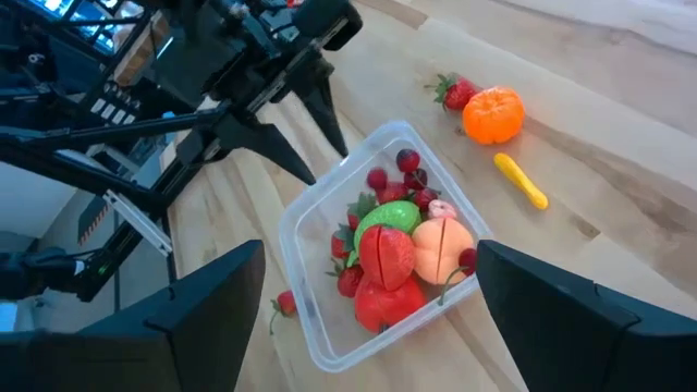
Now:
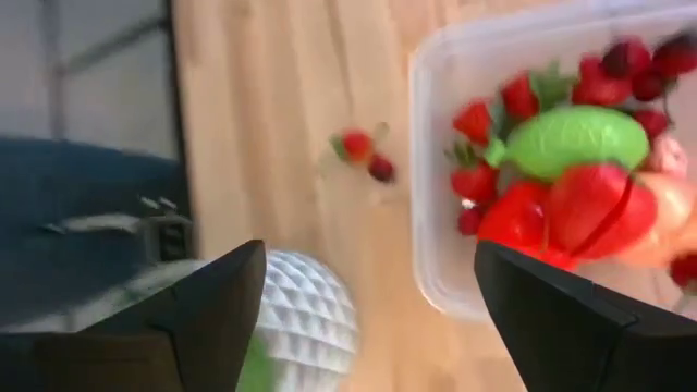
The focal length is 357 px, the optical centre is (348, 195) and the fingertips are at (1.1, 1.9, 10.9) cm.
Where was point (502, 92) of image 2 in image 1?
[345, 223]
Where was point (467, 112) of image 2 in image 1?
[332, 245]
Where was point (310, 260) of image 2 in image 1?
out of view
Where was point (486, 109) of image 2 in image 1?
[336, 237]
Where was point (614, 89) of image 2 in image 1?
[391, 189]
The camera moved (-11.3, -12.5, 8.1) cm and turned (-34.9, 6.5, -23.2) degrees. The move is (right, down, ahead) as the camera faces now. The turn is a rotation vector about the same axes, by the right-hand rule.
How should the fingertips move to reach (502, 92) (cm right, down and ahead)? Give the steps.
Match in image 1: (345, 223)
Lens distortion: small
With the camera's turn undone = (345, 223) rotated by (34.9, -6.5, 23.2) degrees = (338, -22)
Disparity in x = 338 - 502 = -164 px
Pixels from centre = 338 - 348 = -10 px
Depth = (focal length · move right - pixels from centre · move ahead) / disparity = (357 · (-11.3) - (-10) · 8.1) / (-164) = (-4034.1 - (-81)) / (-164) = -3953.1 / (-164) = 24.1 cm
Right of the camera = (x - centre x) · depth / focal length = (502 - 348) · 24.1 / 357 = 10.4 cm
Down from the camera = (y - centre y) · depth / focal length = (92 - 195) · 24.1 / 357 = -7.0 cm
From the fingertips = (right, down, depth) - fingertips = (10.4, -7.0, 24.1) - (1.1, 1.9, 10.9) = (9.3, -8.9, 13.2) cm
If I closed now, would that point be between the fingertips? no
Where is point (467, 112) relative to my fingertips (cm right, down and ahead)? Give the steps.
Match in image 1: (332, 245)
Lens distortion: small
With the camera's turn undone = (332, 245) rotated by (34.9, -6.5, 23.2) degrees = (314, -3)
Disparity in x = 314 - 467 = -153 px
Pixels from centre = 314 - 348 = -34 px
Depth = (focal length · move right - pixels from centre · move ahead) / disparity = (357 · (-11.3) - (-34) · 8.1) / (-153) = (-4034.1 - (-275.4)) / (-153) = -3758.7 / (-153) = 24.6 cm
Right of the camera = (x - centre x) · depth / focal length = (467 - 348) · 24.6 / 357 = 8.2 cm
Down from the camera = (y - centre y) · depth / focal length = (112 - 195) · 24.6 / 357 = -5.7 cm
From the fingertips = (right, down, depth) - fingertips = (8.2, -5.7, 24.6) - (1.1, 1.9, 10.9) = (7.1, -7.6, 13.7) cm
If I closed now, would that point be between the fingertips? no
